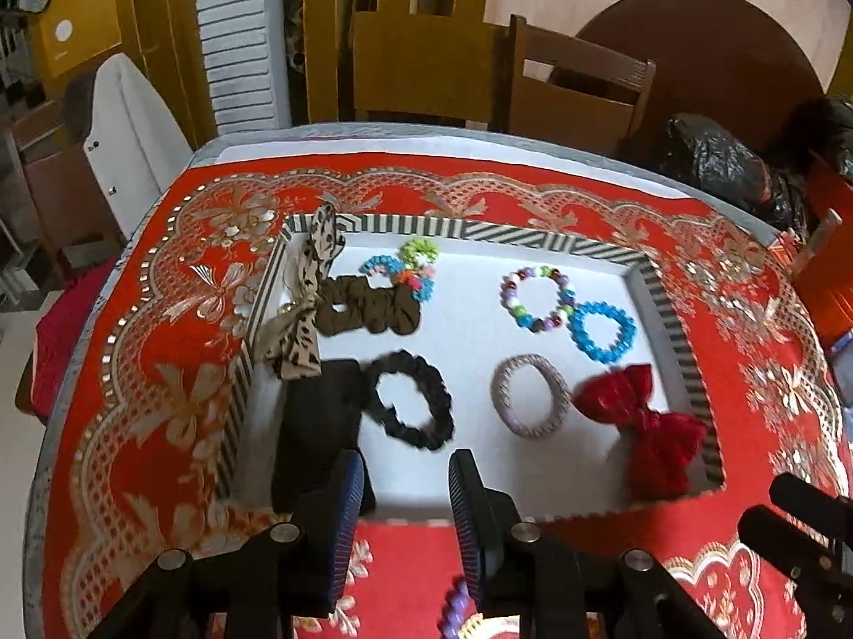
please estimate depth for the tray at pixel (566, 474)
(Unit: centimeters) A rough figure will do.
Roughly 23 centimeters
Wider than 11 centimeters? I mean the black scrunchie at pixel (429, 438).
Nope
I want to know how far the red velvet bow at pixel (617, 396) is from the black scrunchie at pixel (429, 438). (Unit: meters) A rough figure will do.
Roughly 0.14 meters
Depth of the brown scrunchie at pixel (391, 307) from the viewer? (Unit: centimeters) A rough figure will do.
Roughly 27 centimeters
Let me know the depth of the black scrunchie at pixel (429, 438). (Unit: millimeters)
Roughly 229 millimeters
